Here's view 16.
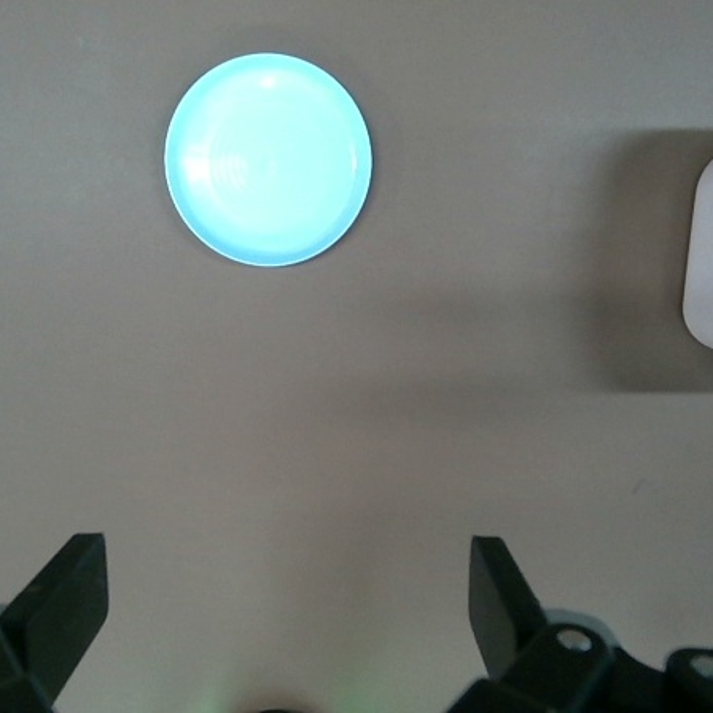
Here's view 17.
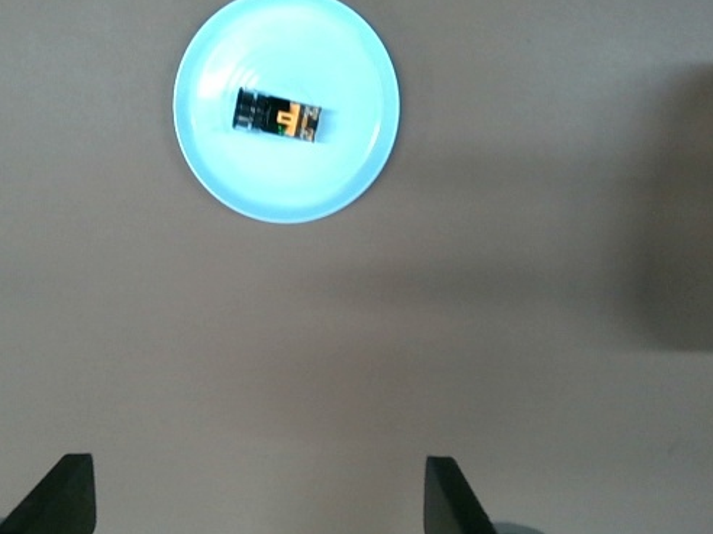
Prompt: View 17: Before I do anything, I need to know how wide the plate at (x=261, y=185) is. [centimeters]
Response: 18.7 cm.

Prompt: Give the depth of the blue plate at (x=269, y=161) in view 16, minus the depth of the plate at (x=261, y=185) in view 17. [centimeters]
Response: 7.4 cm.

